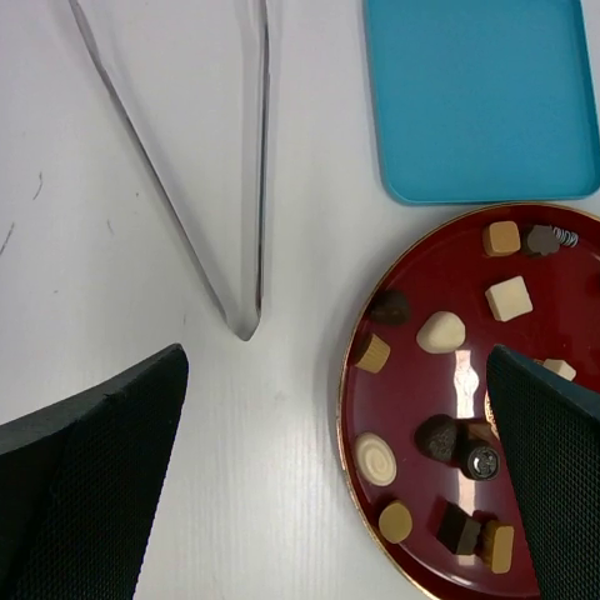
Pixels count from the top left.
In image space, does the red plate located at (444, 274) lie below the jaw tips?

no

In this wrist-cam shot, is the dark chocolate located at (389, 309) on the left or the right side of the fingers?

right

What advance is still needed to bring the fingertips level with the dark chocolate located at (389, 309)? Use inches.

5.1

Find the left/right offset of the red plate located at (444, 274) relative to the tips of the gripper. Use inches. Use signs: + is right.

3.1

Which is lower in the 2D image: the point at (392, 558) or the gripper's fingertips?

the point at (392, 558)

